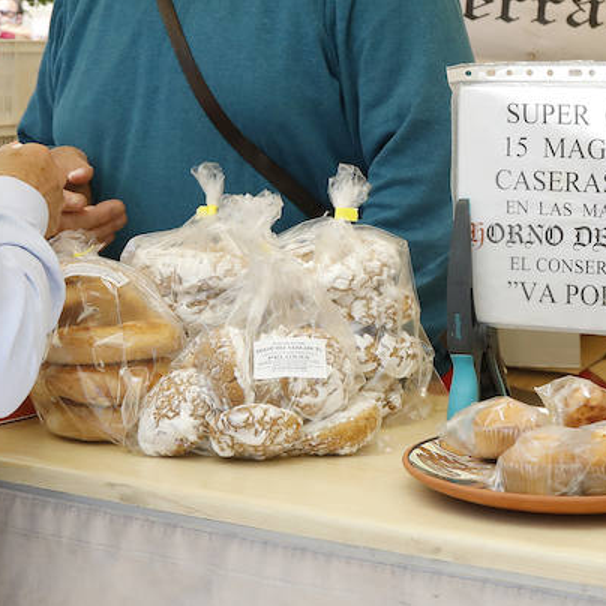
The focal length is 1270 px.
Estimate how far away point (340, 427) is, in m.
1.332
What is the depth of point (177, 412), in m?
1.337
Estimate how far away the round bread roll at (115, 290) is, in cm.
143.9
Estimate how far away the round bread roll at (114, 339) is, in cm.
140.0
